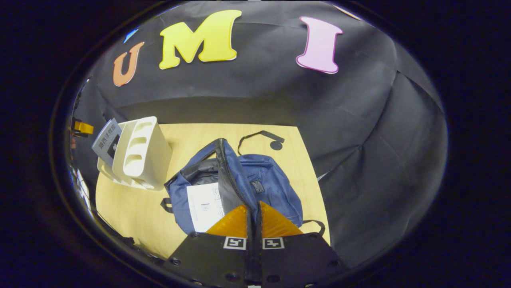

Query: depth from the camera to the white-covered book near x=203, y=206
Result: 357 mm
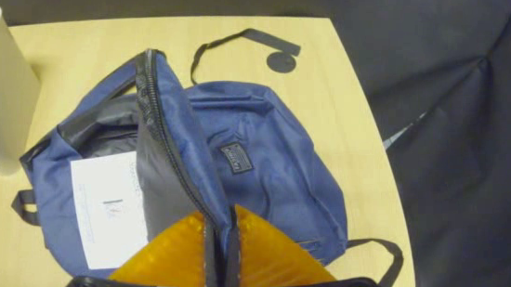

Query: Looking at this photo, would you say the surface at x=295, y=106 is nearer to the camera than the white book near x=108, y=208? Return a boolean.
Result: false
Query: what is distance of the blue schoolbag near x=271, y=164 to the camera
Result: 389 mm
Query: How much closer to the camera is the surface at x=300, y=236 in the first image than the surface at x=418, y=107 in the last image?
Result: 732 mm
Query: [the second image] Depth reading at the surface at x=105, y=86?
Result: 478 mm
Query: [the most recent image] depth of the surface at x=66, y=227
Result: 343 mm
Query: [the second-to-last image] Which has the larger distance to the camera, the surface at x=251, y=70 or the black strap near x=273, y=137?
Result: the black strap near x=273, y=137
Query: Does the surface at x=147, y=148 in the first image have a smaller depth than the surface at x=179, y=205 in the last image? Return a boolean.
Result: false
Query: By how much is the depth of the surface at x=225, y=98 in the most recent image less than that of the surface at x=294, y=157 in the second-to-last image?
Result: 136 mm
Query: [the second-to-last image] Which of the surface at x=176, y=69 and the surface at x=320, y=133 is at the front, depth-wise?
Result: the surface at x=176, y=69
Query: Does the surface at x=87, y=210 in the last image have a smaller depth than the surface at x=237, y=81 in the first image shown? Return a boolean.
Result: true
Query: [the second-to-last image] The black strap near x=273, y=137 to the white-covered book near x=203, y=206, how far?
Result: 450 mm
